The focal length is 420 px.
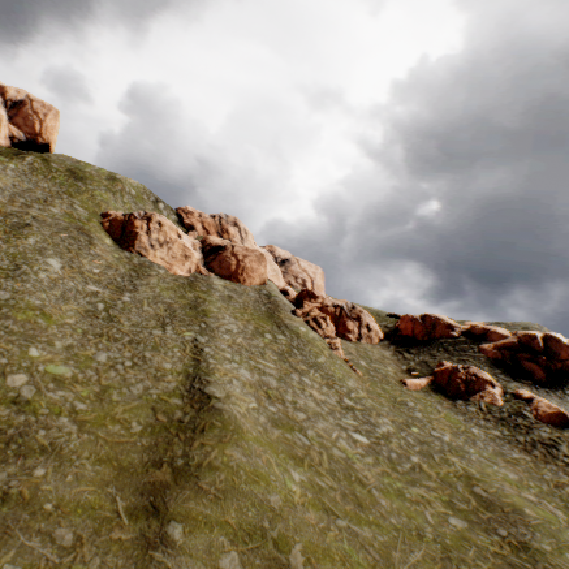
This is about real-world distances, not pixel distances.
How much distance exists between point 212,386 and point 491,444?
81.3 ft

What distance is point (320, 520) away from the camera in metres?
23.8

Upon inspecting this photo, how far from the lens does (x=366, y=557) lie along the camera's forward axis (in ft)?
74.6

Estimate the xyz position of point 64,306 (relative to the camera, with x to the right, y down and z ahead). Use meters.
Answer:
(-19.72, 1.97, 35.50)

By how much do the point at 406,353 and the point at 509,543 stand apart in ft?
100

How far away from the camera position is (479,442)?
39.2 metres

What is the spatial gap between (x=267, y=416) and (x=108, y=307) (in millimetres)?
18567

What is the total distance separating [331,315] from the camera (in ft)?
190

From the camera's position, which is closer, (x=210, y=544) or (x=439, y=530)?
(x=210, y=544)

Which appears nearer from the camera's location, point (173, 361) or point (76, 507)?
point (76, 507)

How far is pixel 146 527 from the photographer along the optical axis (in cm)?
1918

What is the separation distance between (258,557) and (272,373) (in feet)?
58.3

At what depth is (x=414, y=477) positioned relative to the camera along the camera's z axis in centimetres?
3152

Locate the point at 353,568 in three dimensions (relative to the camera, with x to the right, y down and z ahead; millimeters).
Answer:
(3084, 13377, 21762)

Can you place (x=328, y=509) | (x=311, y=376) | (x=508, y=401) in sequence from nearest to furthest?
(x=328, y=509) → (x=311, y=376) → (x=508, y=401)

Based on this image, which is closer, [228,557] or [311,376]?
[228,557]

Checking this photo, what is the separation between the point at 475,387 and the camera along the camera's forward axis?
4727 centimetres

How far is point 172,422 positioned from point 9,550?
10.8 m

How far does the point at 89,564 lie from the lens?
17.1 meters

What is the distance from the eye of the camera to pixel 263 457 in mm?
25924

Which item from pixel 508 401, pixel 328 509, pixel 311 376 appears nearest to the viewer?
pixel 328 509

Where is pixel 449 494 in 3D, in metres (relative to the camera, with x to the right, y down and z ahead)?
(10.75, 13.80, 30.81)

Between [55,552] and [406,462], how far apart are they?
24.1 metres
